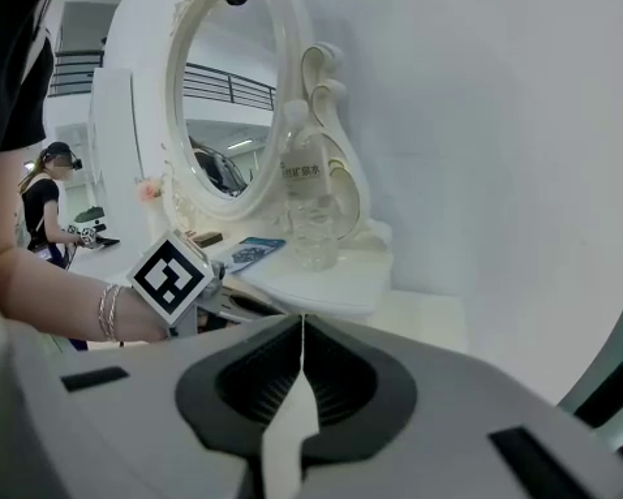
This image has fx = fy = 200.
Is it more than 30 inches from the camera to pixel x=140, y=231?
yep

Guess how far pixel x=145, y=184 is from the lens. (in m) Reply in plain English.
The camera sees pixel x=145, y=184 at a depth of 0.559 meters.

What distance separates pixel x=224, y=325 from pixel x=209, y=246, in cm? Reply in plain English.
Measured in 3D, the distance from pixel x=224, y=325 to pixel x=209, y=246 is 30.6 centimeters.

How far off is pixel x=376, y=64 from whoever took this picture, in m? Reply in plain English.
Along the camera's viewing axis, pixel x=376, y=64 is 0.213 meters out.

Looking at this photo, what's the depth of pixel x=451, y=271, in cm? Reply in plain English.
The distance from the camera to pixel x=451, y=271 is 29.6 centimeters.

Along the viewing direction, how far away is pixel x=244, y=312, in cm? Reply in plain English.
In camera coordinates, pixel x=244, y=312 has a depth of 22.0 centimeters.

